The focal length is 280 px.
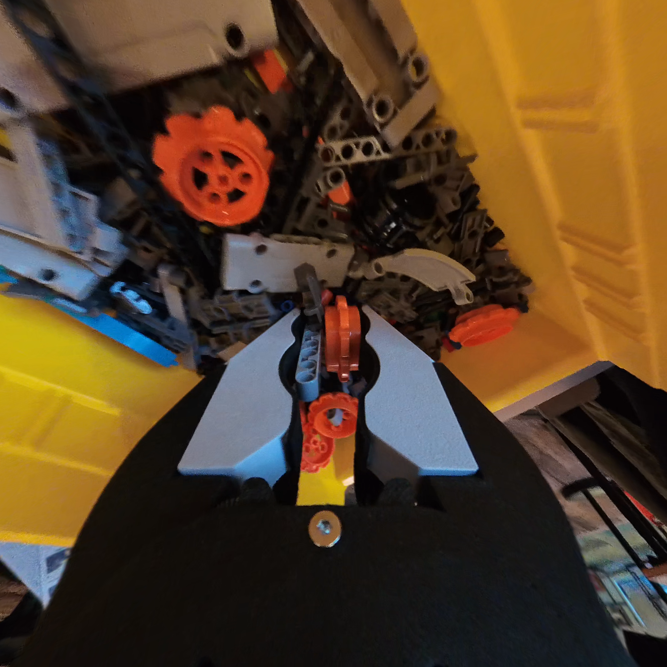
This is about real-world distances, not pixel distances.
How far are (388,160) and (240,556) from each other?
128mm

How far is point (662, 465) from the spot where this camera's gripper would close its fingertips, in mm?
422

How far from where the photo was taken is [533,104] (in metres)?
0.07

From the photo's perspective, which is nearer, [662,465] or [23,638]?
[662,465]

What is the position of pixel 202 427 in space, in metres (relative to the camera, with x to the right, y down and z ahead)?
(-0.034, 0.025, 0.073)

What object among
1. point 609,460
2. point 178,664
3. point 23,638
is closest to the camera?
point 178,664

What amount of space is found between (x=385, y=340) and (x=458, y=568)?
0.230 ft

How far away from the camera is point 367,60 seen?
9.0cm

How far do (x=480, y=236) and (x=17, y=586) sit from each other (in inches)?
168.98

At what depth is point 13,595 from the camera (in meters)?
2.45

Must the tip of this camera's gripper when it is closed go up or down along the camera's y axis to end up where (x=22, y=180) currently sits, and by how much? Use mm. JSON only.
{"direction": "up", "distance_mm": 35}

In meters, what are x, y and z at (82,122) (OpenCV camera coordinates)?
(-0.081, -0.068, 0.090)

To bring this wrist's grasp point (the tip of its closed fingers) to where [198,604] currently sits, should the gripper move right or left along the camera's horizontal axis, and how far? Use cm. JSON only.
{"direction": "left", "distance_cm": 2.0}

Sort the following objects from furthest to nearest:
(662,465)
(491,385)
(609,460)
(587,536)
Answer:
(587,536) → (609,460) → (662,465) → (491,385)

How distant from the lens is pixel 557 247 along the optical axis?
0.367ft

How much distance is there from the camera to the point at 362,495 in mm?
214

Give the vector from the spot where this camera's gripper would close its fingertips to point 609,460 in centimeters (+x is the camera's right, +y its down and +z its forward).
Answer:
(57.2, 27.7, 42.7)

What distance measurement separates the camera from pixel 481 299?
164 mm

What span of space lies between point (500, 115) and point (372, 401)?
9.3 cm

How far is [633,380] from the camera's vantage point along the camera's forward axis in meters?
0.32

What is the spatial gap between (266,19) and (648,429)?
0.47 meters

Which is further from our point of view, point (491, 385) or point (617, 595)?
point (617, 595)

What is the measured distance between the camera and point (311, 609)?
0.04 metres

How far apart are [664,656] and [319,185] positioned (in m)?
0.34

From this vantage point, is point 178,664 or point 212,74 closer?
point 178,664

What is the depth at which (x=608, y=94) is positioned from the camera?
56 mm

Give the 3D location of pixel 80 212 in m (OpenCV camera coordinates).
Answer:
(-0.090, -0.043, 0.099)
